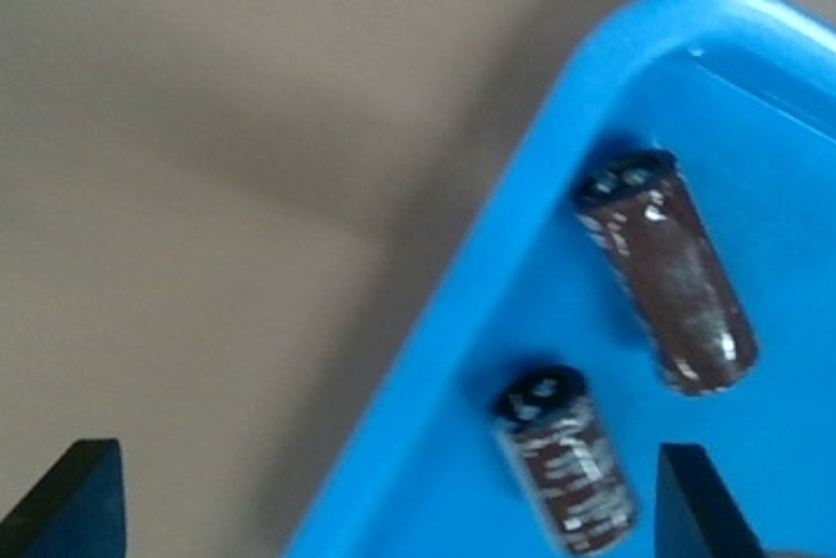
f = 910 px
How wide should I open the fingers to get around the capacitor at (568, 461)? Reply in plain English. In reality, the capacitor at (568, 461) is 2.7 centimetres wide.
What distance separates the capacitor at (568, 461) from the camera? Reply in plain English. The range from the camera to the capacitor at (568, 461) is 24.5 centimetres.
